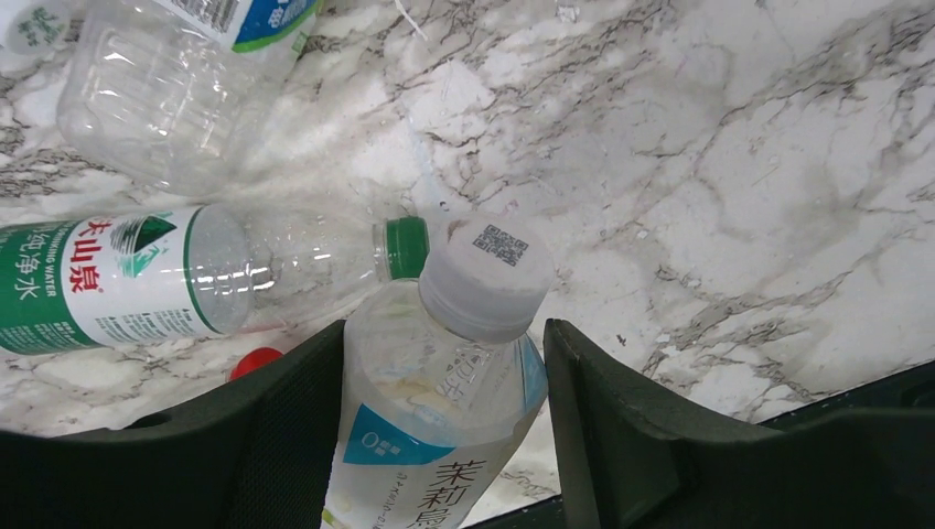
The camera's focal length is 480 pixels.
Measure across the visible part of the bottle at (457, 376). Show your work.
Real size: about 5.5 cm
Opposite edges: (345, 364), (546, 387)
Size in the image = sqrt((546 - 345)^2 + (387 - 364)^2) = 202 px
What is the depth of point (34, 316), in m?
0.20
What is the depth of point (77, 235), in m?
0.20
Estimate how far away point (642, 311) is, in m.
0.28
